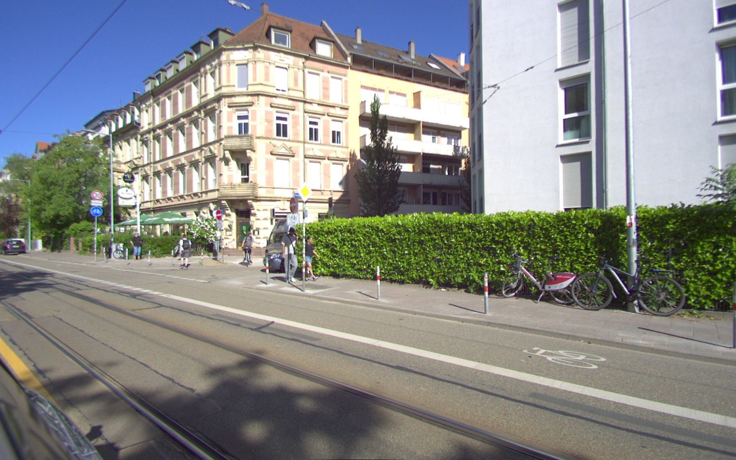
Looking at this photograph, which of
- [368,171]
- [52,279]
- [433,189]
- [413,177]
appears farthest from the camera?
[433,189]

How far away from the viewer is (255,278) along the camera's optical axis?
15.8m

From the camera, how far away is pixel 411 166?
116ft

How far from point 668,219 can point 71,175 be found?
142 ft

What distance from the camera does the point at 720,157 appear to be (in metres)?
11.0

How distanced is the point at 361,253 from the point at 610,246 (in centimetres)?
671

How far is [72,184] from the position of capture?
35082 mm

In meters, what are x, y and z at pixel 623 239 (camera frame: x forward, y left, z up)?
(7.71, -5.26, -0.21)

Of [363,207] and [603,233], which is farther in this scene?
[363,207]

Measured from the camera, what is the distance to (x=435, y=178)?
35118mm

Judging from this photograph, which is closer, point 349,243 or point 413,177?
point 349,243

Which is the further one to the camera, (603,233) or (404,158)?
(404,158)

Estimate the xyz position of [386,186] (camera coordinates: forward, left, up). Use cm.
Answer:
(2746, -176, 294)

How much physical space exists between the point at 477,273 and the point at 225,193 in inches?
893

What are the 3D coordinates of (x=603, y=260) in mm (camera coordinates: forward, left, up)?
(7698, -4859, -623)

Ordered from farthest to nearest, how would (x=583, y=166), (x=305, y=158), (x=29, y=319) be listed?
1. (x=305, y=158)
2. (x=583, y=166)
3. (x=29, y=319)

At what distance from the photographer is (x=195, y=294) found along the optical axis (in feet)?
35.2

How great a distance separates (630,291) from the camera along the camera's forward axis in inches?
287

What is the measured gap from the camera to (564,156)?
13766 mm

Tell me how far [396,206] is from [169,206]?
71.2 feet

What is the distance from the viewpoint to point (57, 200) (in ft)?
115

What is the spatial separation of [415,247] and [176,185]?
99.5 ft

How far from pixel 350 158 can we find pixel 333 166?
1652 mm
